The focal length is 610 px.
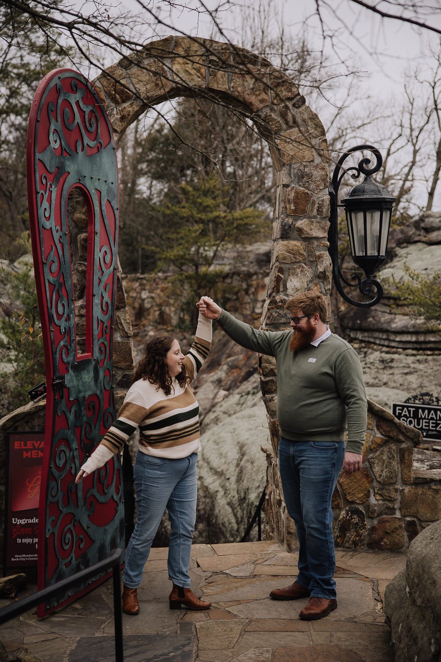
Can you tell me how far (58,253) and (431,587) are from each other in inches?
97.4

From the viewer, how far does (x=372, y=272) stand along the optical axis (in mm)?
4547

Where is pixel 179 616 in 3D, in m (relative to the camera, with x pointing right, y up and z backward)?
(-0.23, -1.60, -3.44)

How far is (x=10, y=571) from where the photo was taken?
4.01 m

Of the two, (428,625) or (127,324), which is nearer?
(428,625)

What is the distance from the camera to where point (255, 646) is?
119 inches

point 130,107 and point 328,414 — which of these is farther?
point 130,107

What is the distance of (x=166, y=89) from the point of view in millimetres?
4277

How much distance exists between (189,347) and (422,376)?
5.47 metres

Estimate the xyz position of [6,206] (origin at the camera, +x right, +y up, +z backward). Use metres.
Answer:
(-6.24, 3.63, -17.91)

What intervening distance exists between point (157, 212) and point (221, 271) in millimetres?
4808

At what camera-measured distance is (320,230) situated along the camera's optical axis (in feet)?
15.3

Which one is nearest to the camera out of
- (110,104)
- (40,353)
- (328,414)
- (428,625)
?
(428,625)

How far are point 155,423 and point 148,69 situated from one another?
1780 millimetres

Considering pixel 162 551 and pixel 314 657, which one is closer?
pixel 314 657

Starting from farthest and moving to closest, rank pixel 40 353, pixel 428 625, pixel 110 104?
pixel 40 353 → pixel 110 104 → pixel 428 625

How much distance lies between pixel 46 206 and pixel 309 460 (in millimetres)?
1977

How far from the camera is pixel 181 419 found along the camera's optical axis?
133 inches

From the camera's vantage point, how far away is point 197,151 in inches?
128

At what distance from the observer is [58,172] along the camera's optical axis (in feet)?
11.2

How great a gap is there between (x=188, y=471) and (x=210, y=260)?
952 cm

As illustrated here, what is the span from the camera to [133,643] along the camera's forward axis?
10.2 ft

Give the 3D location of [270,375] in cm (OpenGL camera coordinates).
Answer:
(38, -33, -458)
